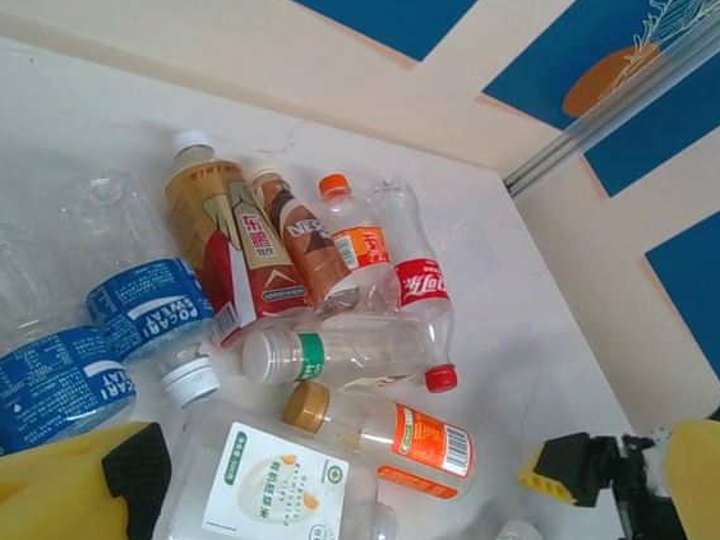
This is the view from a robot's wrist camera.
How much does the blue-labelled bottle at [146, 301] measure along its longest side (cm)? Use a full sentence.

Taking its longest dimension, the blue-labelled bottle at [146, 301] measures about 16.2cm.

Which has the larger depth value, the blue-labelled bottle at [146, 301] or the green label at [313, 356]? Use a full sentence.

Of the blue-labelled bottle at [146, 301] and the green label at [313, 356], the camera is farther from the green label.

